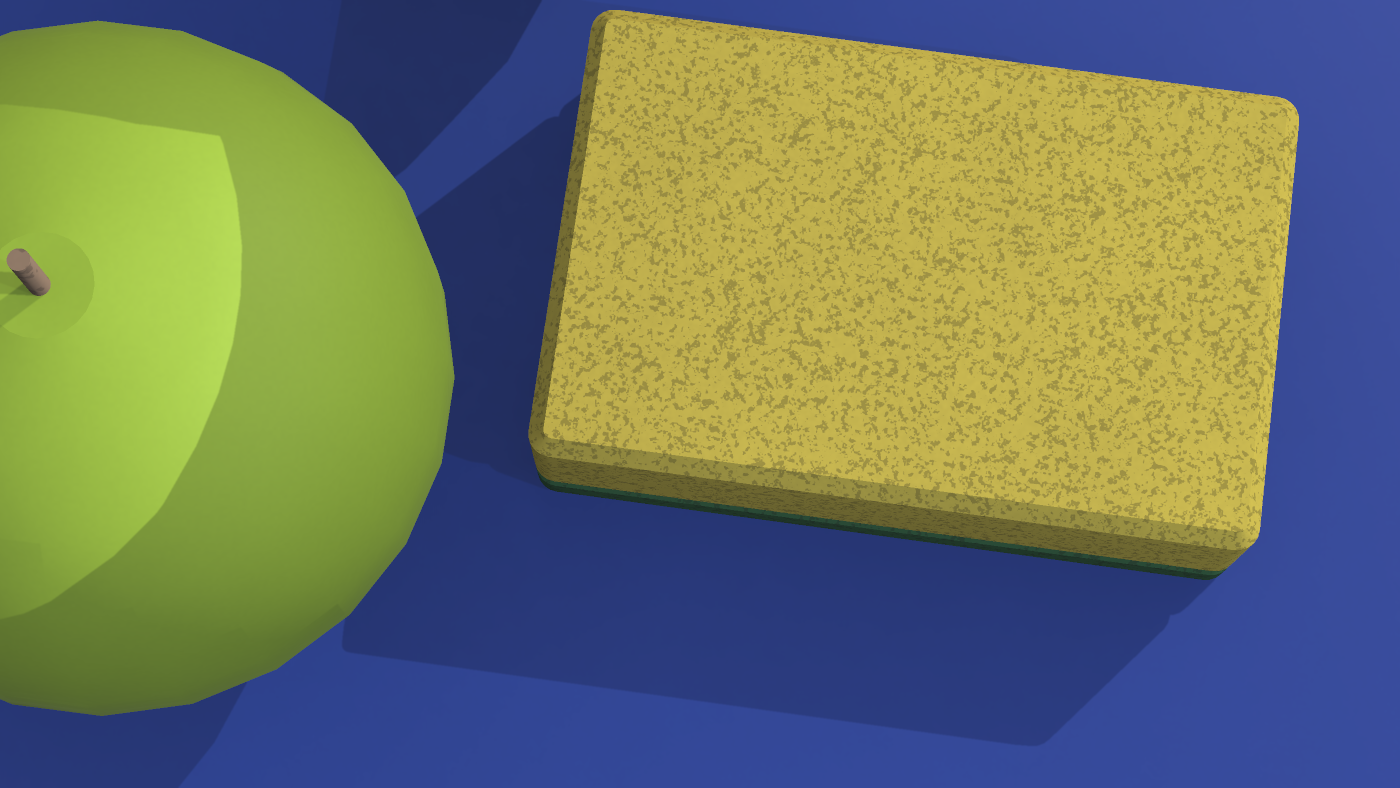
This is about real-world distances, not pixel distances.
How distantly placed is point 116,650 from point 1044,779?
0.126 meters

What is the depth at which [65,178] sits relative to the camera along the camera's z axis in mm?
322

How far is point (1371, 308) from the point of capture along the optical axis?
15.68 inches

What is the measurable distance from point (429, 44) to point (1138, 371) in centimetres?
11.1

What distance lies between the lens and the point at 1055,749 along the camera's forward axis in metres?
0.384

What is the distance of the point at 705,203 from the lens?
1.229 ft

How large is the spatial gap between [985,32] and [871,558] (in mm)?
77

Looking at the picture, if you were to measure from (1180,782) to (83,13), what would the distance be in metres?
0.184

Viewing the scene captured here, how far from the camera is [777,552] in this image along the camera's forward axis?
0.390 meters

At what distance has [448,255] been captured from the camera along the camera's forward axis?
0.400 m

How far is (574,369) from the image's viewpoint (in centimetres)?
36.9

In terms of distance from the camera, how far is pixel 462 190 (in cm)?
40.2

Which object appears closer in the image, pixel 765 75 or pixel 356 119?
pixel 765 75

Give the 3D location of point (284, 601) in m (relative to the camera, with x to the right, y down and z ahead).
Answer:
(-0.048, 0.024, 0.336)

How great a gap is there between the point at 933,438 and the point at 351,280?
8.0 centimetres

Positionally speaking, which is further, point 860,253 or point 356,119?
point 356,119

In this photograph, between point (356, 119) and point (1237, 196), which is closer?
point (1237, 196)

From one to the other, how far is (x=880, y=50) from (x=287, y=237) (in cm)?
9.2

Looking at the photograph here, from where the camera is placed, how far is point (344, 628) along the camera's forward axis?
1.272 feet

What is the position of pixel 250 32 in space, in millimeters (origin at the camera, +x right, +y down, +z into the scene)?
(-63, -51, 407)

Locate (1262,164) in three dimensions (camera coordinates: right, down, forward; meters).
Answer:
(0.073, -0.030, 0.376)
